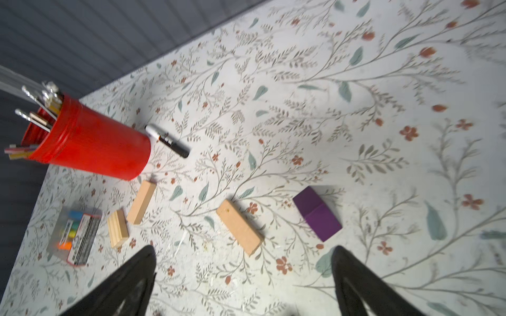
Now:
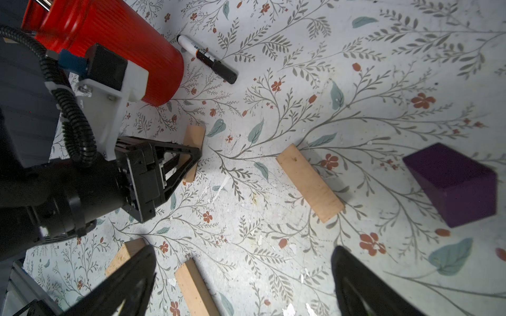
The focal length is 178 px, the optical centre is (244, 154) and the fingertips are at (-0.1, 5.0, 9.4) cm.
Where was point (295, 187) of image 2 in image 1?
[230, 231]
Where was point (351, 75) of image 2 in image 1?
[258, 146]
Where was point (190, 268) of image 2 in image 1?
out of view
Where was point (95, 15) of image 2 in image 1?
[80, 130]
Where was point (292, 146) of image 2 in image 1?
[225, 200]
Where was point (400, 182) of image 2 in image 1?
[293, 215]
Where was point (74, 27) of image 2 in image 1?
[64, 140]
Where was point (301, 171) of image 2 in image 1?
[232, 218]
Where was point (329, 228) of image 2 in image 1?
[257, 259]
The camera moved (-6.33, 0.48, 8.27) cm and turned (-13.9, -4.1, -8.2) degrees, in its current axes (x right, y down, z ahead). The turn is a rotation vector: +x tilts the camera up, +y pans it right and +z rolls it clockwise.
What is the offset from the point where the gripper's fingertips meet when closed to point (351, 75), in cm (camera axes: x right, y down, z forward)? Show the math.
Same point in image 1: (258, 146)
Lens distortion: small
With the camera's turn undone = (258, 146) rotated by (13.9, 4.1, 8.2) degrees = (276, 104)
Parallax in x = 276 − 351 = -75 px
Pixels from centre = 276 − 244 = 32 px
Depth = (focal length × move right − pixels from centre × move ahead) ÷ parallax = (178 × (-6.33) − 32 × 8.27) ÷ (-75) = (-1126.74 − 264.64) ÷ (-75) = -1391.38 ÷ (-75) = 18.6 cm
Right of the camera ≈ 11.3 cm
Down from the camera ≈ -7.8 cm
Offset = (right, down, depth) − fingertips = (11.3, -7.8, 18.6) − (-0.1, 5.0, 9.4) = (11.4, -12.8, 9.2) cm
Is that point where the fingertips would close? no
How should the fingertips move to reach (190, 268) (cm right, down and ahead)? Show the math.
Same point in image 1: out of view, so can't triangulate
Depth ≈ 22.6 cm
Right of the camera ≈ -6.8 cm
Down from the camera ≈ 13.7 cm
Offset = (right, down, depth) − fingertips = (-6.8, 13.7, 22.6) − (-0.1, 5.0, 9.4) = (-6.7, 8.7, 13.2) cm
Is that point where the fingertips would close? no
